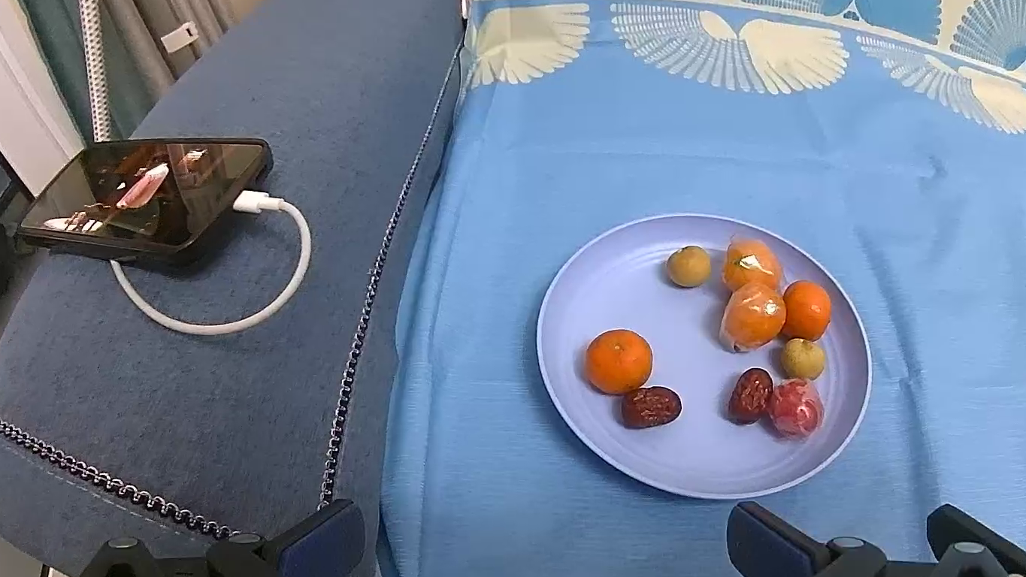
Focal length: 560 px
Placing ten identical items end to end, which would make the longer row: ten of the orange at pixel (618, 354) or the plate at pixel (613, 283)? The plate.
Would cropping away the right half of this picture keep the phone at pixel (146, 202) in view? Yes.
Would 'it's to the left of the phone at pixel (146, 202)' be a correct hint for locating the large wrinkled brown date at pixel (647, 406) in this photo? No.
